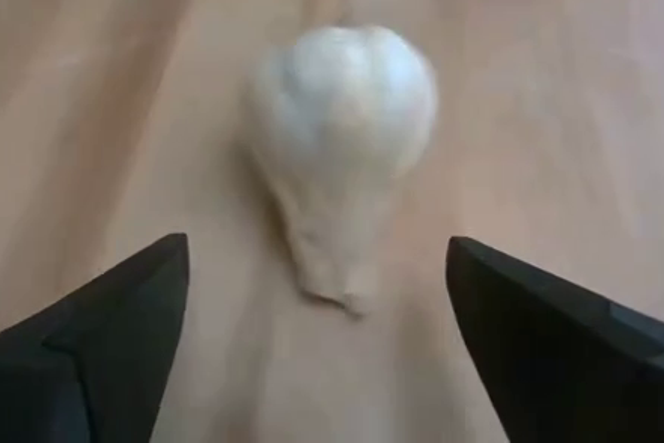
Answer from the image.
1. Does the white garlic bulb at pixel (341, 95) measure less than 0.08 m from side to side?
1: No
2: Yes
2
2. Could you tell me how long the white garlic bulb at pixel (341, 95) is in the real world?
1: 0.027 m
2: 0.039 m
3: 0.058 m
3
